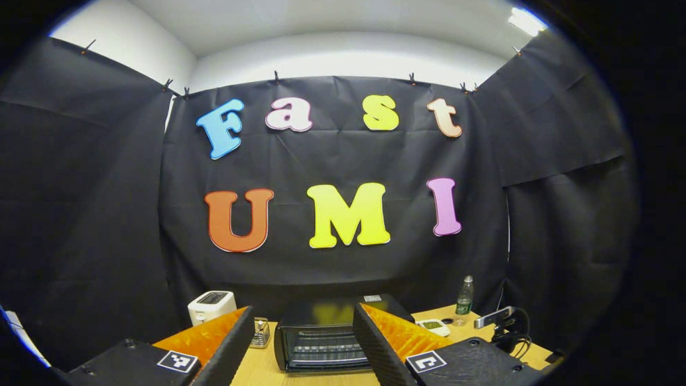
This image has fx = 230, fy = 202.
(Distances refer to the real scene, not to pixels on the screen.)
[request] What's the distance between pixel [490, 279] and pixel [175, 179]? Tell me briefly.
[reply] About 155.4 cm.
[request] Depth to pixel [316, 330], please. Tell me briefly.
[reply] Somewhere near 38.7 cm.
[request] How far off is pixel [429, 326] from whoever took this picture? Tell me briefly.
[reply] Somewhere near 58.6 cm.
